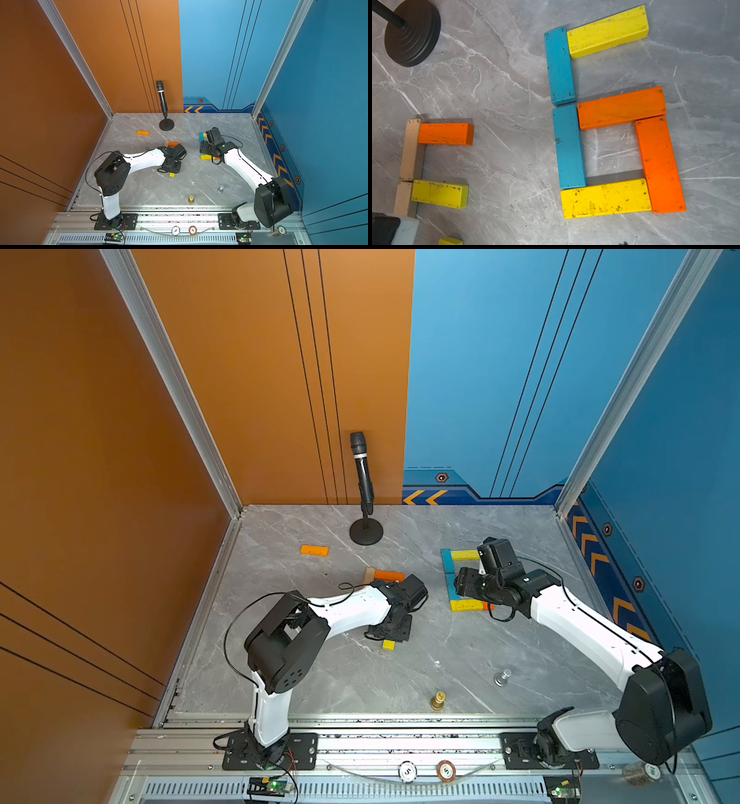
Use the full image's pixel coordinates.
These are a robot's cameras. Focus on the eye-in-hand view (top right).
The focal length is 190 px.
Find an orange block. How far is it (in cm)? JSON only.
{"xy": [446, 133], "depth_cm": 27.9}
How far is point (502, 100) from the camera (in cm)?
27.3
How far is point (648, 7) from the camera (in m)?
0.23
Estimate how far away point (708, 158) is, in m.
0.19
